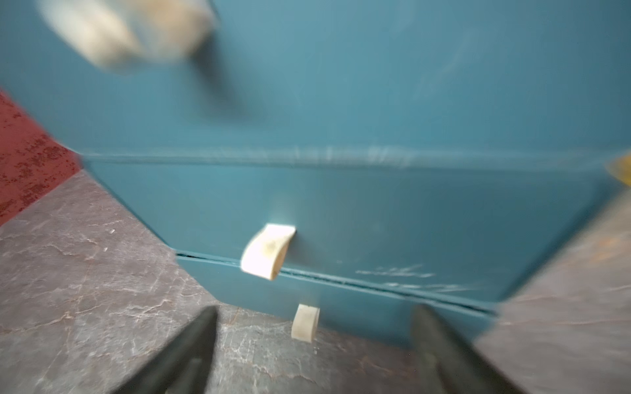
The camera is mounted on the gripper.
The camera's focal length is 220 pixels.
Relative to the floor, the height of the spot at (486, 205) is 13.5 centimetres.
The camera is 18.8 centimetres above the floor.
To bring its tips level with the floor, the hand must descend 8.7 centimetres.
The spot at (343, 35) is 17.8 centimetres above the floor.
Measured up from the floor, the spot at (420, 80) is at 16.8 centimetres.
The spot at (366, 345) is 0.0 centimetres above the floor.
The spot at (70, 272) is 0.0 centimetres above the floor.
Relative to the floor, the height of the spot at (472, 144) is 15.4 centimetres.
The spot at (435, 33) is 17.6 centimetres above the floor.
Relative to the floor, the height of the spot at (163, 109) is 16.7 centimetres.
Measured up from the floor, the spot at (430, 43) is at 17.4 centimetres.
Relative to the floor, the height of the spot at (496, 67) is 16.9 centimetres.
